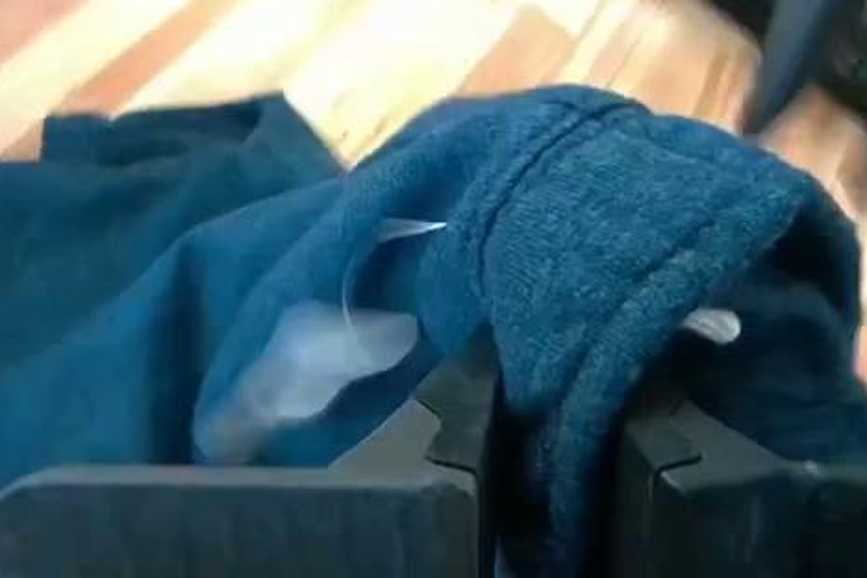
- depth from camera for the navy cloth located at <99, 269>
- Around 21.8 centimetres
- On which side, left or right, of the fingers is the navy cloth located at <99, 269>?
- Left
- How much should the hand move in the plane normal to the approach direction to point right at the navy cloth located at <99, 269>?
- 15.0 centimetres left / 2.6 centimetres down
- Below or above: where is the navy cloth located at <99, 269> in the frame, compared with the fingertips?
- Above
